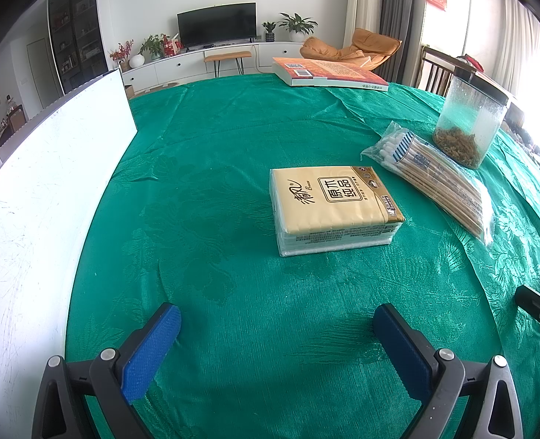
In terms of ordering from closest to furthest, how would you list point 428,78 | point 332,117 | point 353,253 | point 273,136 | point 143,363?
point 143,363
point 353,253
point 273,136
point 332,117
point 428,78

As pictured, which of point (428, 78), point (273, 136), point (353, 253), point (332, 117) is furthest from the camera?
point (428, 78)

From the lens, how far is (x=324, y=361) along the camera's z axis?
0.300ft

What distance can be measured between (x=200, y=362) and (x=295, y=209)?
9.4cm

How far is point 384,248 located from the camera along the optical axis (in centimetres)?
13.3

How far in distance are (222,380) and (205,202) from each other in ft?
0.387

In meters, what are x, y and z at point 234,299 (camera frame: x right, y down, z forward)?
(-0.019, 0.042, 0.114)

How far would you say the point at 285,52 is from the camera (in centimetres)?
208.5

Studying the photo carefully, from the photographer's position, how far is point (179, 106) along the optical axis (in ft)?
1.005

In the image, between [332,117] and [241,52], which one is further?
[241,52]

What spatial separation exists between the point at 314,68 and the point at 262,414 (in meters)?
0.488

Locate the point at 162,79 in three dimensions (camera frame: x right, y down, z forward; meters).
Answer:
(-1.245, -1.656, 2.071)

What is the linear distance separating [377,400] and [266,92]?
0.383m

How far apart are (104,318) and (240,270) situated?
0.310 feet

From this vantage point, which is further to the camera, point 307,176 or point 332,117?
point 332,117

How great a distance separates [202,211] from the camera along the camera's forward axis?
155 millimetres

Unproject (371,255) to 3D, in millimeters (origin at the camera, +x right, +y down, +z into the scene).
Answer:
(63, 22, 130)

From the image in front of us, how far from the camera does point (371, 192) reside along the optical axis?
0.130m

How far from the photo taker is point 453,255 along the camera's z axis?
0.127m

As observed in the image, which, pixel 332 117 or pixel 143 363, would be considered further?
pixel 332 117

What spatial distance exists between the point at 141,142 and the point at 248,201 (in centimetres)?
18.2

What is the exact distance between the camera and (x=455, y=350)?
84 millimetres

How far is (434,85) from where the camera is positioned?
1536mm
